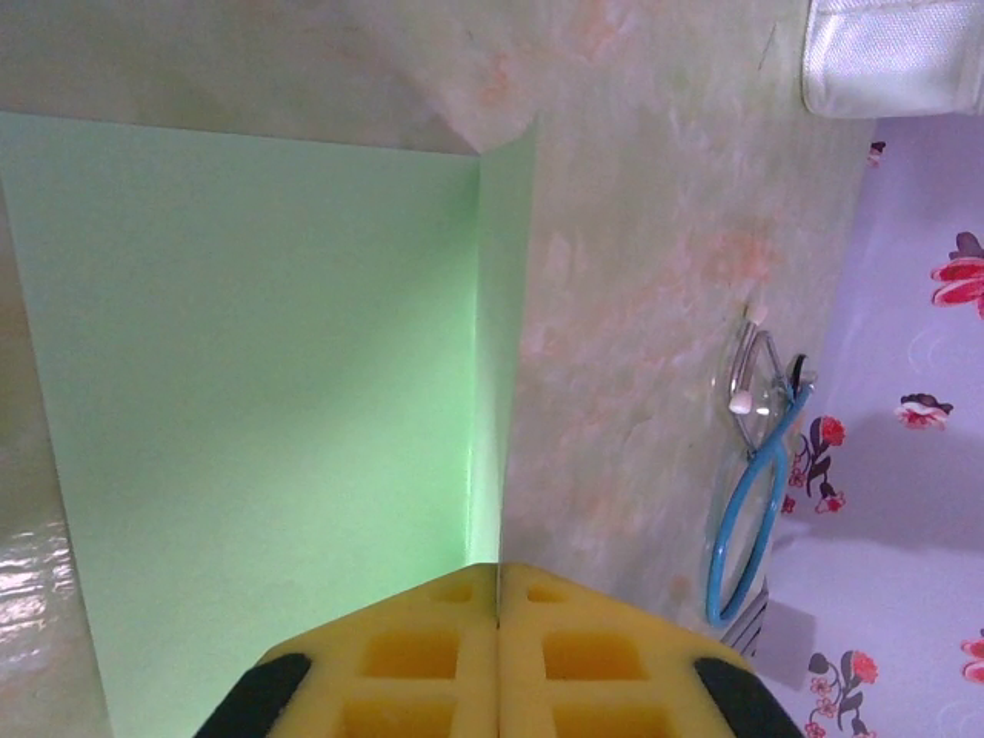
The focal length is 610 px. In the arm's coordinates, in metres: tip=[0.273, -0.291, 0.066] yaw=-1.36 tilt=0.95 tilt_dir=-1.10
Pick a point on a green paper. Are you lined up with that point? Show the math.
Green paper: pixel (254, 308)
Where the gripper would land, going straight down: (298, 466)
Offset right in the picture ≈ -0.007 m
Offset up in the picture ≈ 0.034 m
Picture right, in the arm's axes = (cos(yaw), sin(yaw)) = (cos(-1.36), sin(-1.36)) = (0.209, -0.978)
Picture up, in the arm's axes = (-sin(yaw), cos(yaw)) = (0.978, 0.209)
Move = offset right × picture right + offset up × picture up = -0.007 × (0.209, -0.978) + 0.034 × (0.978, 0.209) = (0.032, 0.014) m
Goal = tip + move = (0.273, -0.291) + (0.032, 0.014) = (0.305, -0.277) m
Length of the move = √(0.032² + 0.014²) = 0.035 m
Lined up (within 0.02 m)? 0.035 ≥ 0.02, so no
